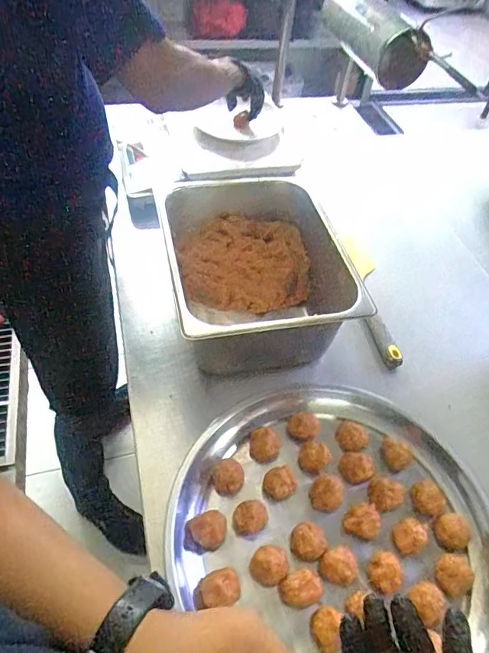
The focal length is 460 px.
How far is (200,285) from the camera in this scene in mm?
800

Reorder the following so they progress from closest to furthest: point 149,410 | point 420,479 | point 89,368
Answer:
point 420,479 → point 149,410 → point 89,368

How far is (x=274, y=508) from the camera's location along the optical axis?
59.6 cm

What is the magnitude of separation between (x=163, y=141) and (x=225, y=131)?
0.14 metres

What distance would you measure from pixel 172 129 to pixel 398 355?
2.258 feet

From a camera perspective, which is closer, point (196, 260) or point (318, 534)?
point (318, 534)

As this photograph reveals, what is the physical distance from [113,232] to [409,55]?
1.932ft

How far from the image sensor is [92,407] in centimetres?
113.9

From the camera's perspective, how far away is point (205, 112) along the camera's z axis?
3.200ft

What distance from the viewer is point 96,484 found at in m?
1.12

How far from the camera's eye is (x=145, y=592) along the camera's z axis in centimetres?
33.8

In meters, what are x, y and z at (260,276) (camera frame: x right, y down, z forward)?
(0.028, -0.085, 0.787)

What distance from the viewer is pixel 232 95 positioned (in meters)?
0.96

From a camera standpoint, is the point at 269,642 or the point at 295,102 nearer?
the point at 269,642

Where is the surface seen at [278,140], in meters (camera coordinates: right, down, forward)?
(0.073, -0.399, 0.998)

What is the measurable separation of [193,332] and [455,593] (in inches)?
17.08

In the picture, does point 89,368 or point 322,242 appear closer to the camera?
point 322,242

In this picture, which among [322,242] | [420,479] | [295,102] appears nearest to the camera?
[420,479]

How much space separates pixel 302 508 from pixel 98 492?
27.43 inches

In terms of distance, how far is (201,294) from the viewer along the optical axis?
797 millimetres

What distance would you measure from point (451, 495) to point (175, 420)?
1.253 feet

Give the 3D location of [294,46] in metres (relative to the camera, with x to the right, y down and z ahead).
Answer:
(0.273, -1.527, 2.536)

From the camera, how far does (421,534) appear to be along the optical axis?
0.56 meters
